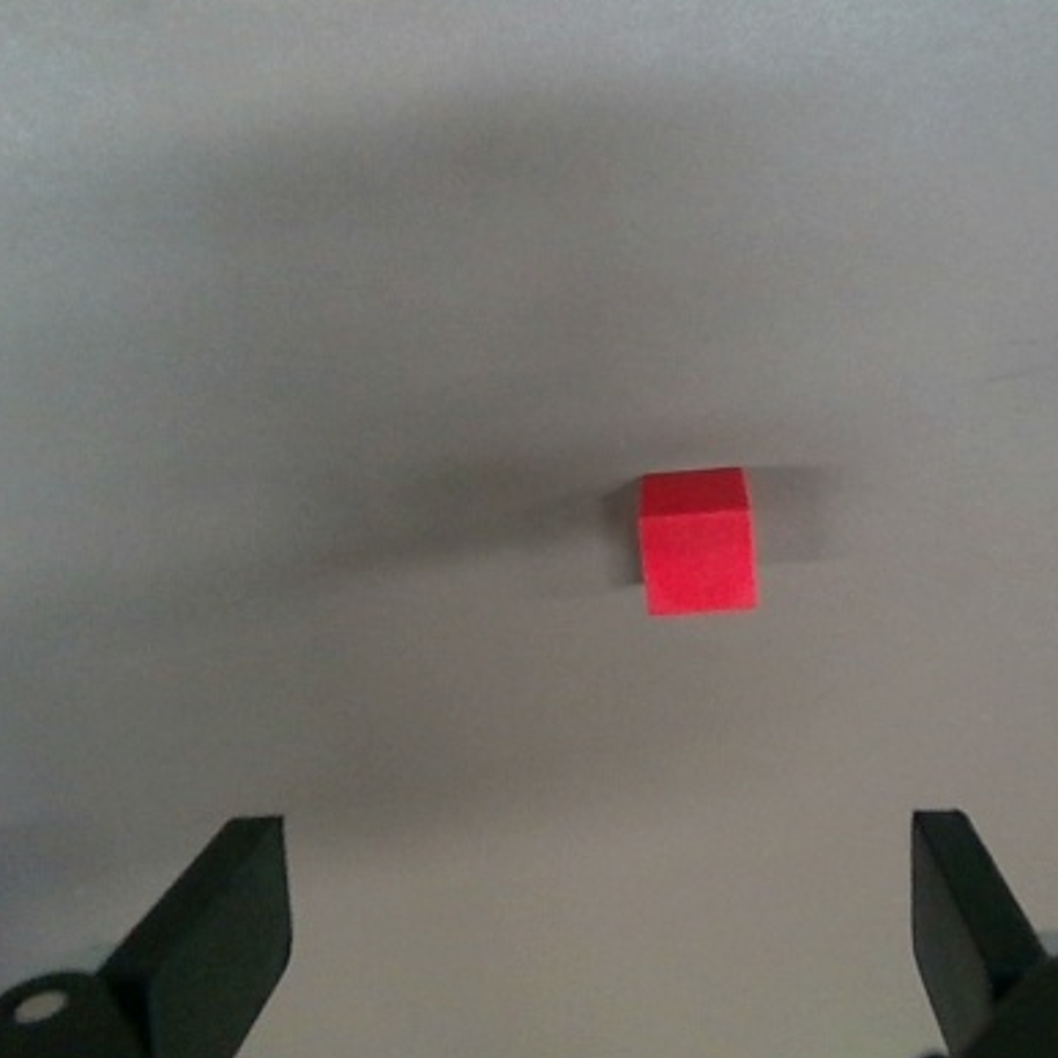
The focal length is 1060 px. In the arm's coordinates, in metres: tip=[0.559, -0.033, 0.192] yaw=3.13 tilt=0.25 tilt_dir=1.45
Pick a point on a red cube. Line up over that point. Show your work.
Red cube: pixel (698, 537)
Going straight down, the gripper lands at: (646, 410)
Gap right in the picture ≈ 0.016 m
Gap up in the picture ≈ -0.032 m
Picture right, in the arm's axes = (cos(yaw), sin(yaw)) = (cos(3.13), sin(3.13)) = (-1.000, 0.012)
Picture up, in the arm's axes = (-sin(yaw), cos(yaw)) = (-0.012, -1.000)
Move = gap right × picture right + gap up × picture up = 0.016 × (-1.000, 0.012) + (-0.032) × (-0.012, -1.000) = (-0.016, 0.032) m
Target = tip + move = (0.559, -0.033) + (-0.016, 0.032) = (0.543, -0.001) m
Length of the move = √((-0.016)² + 0.032²) = 0.036 m
Lined up before moving (within 0.02 m)? 0.036 ≥ 0.02, so no
